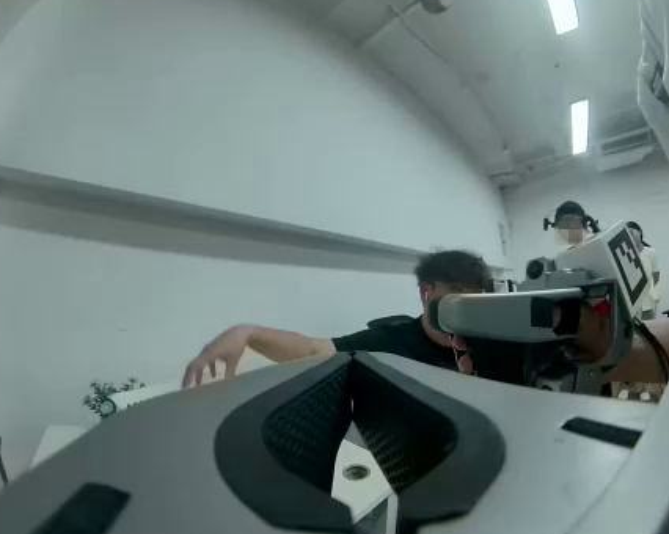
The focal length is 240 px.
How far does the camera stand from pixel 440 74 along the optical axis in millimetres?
1872

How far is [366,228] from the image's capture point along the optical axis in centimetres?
127.5

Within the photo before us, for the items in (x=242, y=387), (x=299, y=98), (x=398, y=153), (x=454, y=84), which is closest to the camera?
(x=242, y=387)

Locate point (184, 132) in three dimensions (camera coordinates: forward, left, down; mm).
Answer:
(712, 562, -469)

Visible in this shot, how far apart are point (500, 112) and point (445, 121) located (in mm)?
831

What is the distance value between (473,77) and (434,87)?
519 mm

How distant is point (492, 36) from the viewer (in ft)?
4.52

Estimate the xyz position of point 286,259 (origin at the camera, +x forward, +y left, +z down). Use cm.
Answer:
(112.5, 22.8, -3.1)

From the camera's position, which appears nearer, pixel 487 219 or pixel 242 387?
pixel 242 387

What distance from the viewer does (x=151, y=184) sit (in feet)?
2.11

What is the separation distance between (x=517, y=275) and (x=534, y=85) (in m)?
3.39

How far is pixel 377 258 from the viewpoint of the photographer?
155.1cm

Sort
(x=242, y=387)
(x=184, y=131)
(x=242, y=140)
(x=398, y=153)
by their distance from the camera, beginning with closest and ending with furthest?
(x=242, y=387) → (x=184, y=131) → (x=242, y=140) → (x=398, y=153)

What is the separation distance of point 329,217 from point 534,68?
3081 mm

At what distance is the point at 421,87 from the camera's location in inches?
81.21

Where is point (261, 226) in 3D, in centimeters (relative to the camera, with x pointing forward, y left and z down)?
(103.9, 33.0, -17.4)

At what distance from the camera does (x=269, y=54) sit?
96.6 cm

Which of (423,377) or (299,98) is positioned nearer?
(423,377)

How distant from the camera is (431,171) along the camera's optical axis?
6.477 feet

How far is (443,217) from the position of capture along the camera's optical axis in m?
1.99

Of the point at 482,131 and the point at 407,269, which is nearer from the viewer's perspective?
the point at 407,269

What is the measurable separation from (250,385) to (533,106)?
13.115ft

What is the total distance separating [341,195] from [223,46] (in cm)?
97.0
